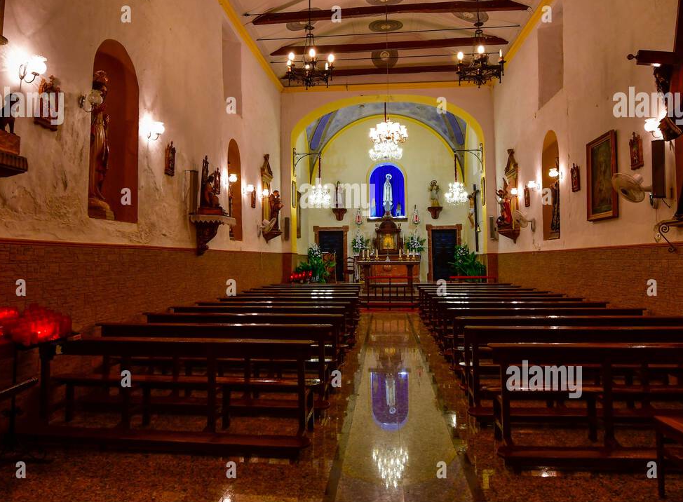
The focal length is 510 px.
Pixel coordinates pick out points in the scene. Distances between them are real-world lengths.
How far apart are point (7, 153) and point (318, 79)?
819 centimetres

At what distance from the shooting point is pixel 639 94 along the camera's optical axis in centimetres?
662

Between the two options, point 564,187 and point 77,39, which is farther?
point 564,187

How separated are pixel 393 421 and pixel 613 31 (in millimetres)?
6488

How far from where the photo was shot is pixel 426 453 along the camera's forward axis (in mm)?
3620

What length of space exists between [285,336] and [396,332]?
492 cm

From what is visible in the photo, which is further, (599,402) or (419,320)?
(419,320)

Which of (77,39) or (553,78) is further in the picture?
(553,78)

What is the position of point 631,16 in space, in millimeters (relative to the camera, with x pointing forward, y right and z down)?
(6800, 3912, -3168)

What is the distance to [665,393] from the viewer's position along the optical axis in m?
4.09

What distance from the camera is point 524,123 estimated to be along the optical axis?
12.1m

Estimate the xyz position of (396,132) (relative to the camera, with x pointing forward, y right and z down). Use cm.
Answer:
(1562, 170, -367)

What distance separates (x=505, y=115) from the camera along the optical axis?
13.8m

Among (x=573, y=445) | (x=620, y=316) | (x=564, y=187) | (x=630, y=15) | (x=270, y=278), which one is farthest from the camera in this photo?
(x=270, y=278)

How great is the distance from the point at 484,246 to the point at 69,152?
1245cm

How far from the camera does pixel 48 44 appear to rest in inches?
192

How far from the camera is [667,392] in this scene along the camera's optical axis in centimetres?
408

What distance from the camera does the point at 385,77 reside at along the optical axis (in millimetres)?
15250

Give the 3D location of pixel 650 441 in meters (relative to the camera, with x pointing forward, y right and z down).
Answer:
(3.93, 2.33, 1.43)

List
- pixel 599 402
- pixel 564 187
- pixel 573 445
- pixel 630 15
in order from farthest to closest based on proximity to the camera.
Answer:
pixel 564 187
pixel 630 15
pixel 599 402
pixel 573 445

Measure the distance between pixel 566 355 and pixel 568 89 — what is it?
721cm

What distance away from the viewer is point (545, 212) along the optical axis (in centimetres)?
1081

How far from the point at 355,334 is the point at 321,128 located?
13.4m
